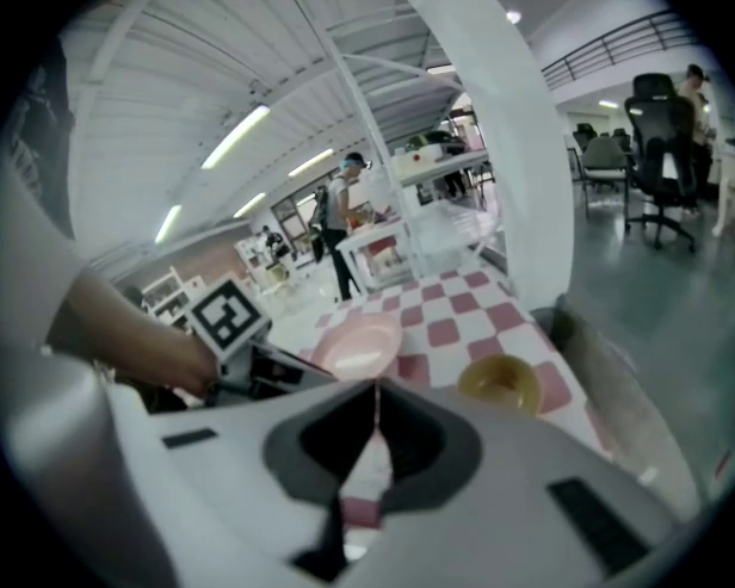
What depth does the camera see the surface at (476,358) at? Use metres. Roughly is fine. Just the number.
0.28
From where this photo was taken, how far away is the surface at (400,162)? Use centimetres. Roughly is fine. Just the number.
73
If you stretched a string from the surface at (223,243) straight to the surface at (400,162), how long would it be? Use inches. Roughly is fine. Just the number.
247
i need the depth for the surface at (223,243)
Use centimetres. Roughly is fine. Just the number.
475
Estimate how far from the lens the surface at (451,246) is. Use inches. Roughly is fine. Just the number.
34
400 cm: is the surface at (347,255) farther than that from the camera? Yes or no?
No
